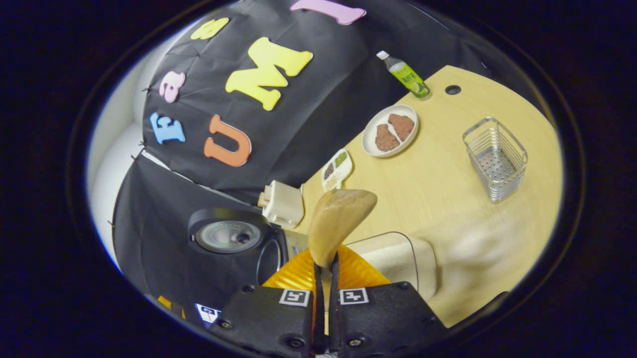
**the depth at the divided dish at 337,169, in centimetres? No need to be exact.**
Approx. 61 cm

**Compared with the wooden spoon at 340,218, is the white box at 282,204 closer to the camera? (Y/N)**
N

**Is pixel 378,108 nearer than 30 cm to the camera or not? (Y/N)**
N

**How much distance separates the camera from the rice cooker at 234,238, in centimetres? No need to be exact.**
Approx. 38 cm

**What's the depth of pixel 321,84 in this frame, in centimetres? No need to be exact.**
Approx. 53 cm

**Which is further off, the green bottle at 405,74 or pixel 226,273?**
Pixel 226,273

